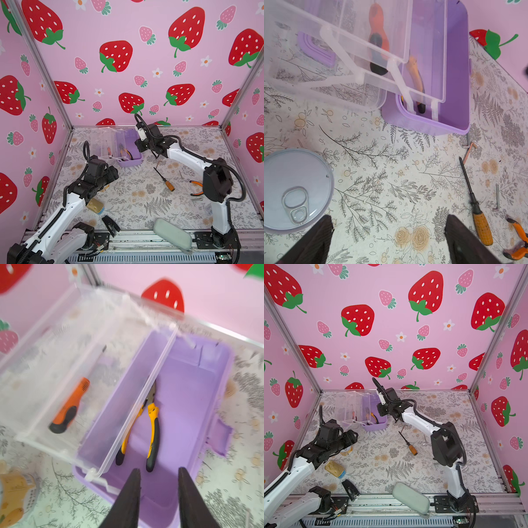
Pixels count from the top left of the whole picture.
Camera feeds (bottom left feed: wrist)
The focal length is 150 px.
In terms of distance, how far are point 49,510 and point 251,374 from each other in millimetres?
432

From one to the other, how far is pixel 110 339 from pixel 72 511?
342 mm

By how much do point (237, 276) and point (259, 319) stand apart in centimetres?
9.3

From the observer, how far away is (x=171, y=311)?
39.3cm

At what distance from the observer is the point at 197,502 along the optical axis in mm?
62

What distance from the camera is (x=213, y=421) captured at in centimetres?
18.1

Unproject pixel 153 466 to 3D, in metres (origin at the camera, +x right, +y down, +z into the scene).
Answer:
(0.036, 0.107, 0.242)

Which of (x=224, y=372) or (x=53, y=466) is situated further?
(x=53, y=466)

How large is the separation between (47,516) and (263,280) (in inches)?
20.68

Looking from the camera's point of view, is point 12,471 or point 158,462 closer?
point 158,462

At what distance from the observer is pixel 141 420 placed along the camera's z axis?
290 millimetres

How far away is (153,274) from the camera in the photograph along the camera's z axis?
0.372 metres

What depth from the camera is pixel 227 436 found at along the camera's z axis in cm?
21.0

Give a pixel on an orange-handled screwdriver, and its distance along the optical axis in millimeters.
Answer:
(69, 403), 233 millimeters

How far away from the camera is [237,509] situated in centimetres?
19.5

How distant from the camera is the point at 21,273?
1.427 feet

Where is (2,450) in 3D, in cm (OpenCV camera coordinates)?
(-25.4, 10.3, 35.3)

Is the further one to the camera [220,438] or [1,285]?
[1,285]
